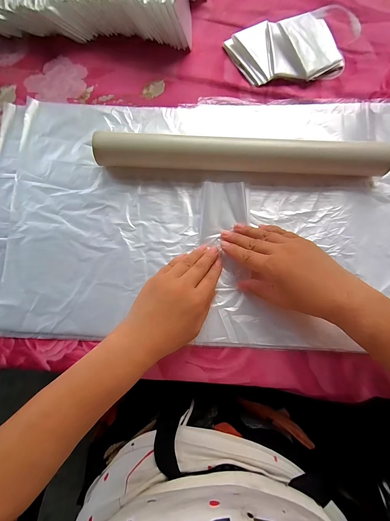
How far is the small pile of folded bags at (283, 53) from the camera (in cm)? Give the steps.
Endpoints: (231, 60), (335, 41)
Real size ≈ 14.9 cm
Size in the image = √((335 − 231)² + (60 − 41)²) = 106 px
Focal length ≈ 240 px
Depth = focal length × real size ÷ size in the image = 240 × 14.9 ÷ 106 = 33.7 cm
